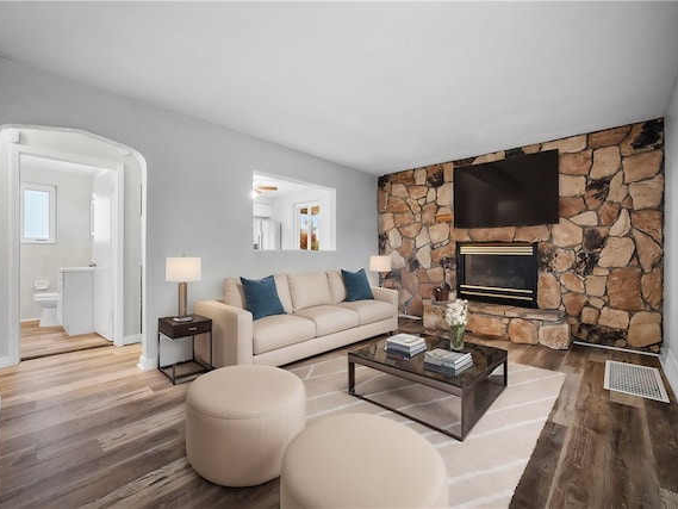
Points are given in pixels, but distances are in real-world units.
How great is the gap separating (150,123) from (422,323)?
419 cm

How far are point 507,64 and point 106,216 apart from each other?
470cm

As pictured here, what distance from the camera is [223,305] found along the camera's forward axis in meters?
3.13

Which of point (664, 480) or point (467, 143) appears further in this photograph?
point (467, 143)

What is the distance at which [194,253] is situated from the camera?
11.3ft

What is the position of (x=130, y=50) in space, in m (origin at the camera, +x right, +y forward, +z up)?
(-1.42, 2.29, 1.39)

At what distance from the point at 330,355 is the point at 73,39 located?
3.24 metres

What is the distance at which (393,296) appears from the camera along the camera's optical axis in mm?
4419

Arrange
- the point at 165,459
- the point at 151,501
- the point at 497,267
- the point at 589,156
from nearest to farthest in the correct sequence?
the point at 151,501 → the point at 165,459 → the point at 589,156 → the point at 497,267

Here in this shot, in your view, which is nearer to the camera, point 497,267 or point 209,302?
point 209,302

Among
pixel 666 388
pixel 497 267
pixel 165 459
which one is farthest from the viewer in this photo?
pixel 497 267

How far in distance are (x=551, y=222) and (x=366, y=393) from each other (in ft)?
10.5

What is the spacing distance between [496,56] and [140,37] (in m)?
2.39

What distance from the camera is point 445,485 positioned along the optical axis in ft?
3.64

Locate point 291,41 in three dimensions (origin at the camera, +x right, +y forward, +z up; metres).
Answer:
(-0.31, 2.16, 1.39)

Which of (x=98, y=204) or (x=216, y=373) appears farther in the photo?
(x=98, y=204)

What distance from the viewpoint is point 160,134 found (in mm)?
3179

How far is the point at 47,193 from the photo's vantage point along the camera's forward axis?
5.44m

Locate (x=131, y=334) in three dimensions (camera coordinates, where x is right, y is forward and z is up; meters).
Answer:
(-2.48, 4.02, -0.96)

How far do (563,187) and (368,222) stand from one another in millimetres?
2823

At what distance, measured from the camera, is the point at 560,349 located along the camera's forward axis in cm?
363

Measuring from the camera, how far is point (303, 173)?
4.57 m

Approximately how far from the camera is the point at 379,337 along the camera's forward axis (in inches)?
165
